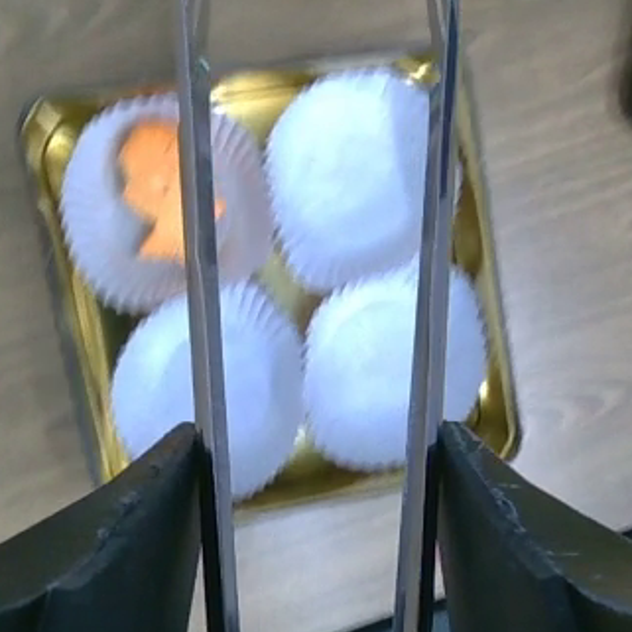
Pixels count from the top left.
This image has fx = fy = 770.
- Would the gripper still be short of the orange cookie at (152, 144) after advancing 36cm in the direction it points?
A: Yes
B: No
- B
- What is the distance between the camera and the tray at (95, 331)?
A: 32cm
B: 15cm
C: 69cm
D: 7cm
- A
- hand lined up w/ the orange cookie at (152, 144) to within 5cm?
A: Yes
B: No
- B
- Side of the tray at (95, 331) with respect to the end effector: left or right?
A: right
B: left
- B
